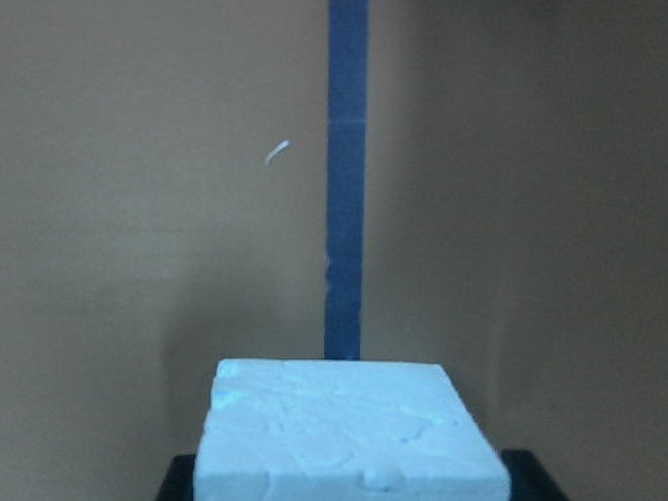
What distance separates the surface at (499, 426) from the surface at (507, 79)?
9.5 centimeters.

need distance the surface at (484, 114) to the surface at (245, 45)
6.3 centimeters.

How far is the surface at (484, 114) from me, looking through this camera?
16.0 centimeters.

What's the camera's distance to the surface at (245, 45)?
15.2 centimeters.

How far is the surface at (499, 426) from me, looking through this camera?
17.7 centimeters.

Estimate the camera's range to the surface at (507, 79).
15.9 centimeters.

Quick one: depth of the surface at (179, 209)?
15.9 centimeters.

